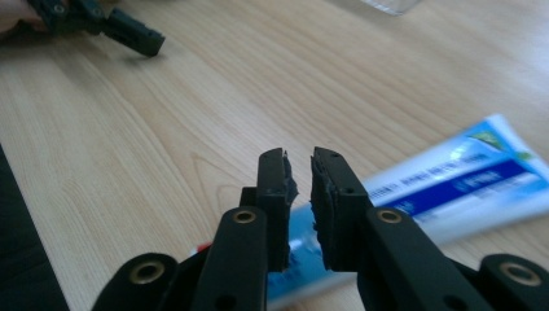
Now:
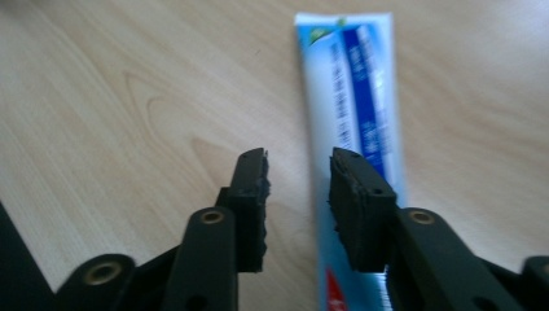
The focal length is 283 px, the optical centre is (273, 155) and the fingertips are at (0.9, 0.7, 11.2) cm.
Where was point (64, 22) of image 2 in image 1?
[133, 97]
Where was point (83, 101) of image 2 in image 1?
[150, 182]
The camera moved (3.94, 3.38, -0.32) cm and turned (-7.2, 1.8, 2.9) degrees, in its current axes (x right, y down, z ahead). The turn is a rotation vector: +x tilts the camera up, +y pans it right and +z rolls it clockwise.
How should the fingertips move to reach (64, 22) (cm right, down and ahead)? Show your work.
In image 1: (133, 97)
Lens distortion: small
Corrected for the turn = (133, 97) rotated by (7.2, -1.8, -2.9) degrees = (113, 65)
Parallax in x = 113 - 64 = 49 px
Pixels from centre = 113 - 273 = -160 px
Depth = (focal length * move right - pixels from centre * move ahead) / parallax = (283 * 3.94 - (-160) * (-0.32)) / 49 = (1115.02 - 51.2) / 49 = 1063.82 / 49 = 21.7 cm
Right of the camera: about -16.3 cm
Down from the camera: about -10.3 cm
From the fingertips = (right, down, depth) - fingertips = (-16.3, -10.3, 21.7) - (0.9, 0.7, 11.2) = (-17.2, -11.0, 10.5) cm
If I closed now, would that point be between the fingertips? no
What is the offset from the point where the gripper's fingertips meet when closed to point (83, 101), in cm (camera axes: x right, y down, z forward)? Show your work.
In image 1: (150, 182)
Lens distortion: small
Corrected for the turn = (150, 182) rotated by (7.2, -1.8, -2.9) degrees = (141, 153)
Parallax in x = 141 - 83 = 58 px
Pixels from centre = 141 - 273 = -132 px
Depth = (focal length * move right - pixels from centre * move ahead) / parallax = (283 * 3.94 - (-132) * (-0.32)) / 58 = (1115.02 - 42.24) / 58 = 1072.78 / 58 = 18.5 cm
Right of the camera: about -12.6 cm
Down from the camera: about -3.6 cm
From the fingertips = (right, down, depth) - fingertips = (-12.6, -3.6, 18.5) - (0.9, 0.7, 11.2) = (-13.5, -4.3, 7.3) cm
If I closed now, would that point be between the fingertips? no
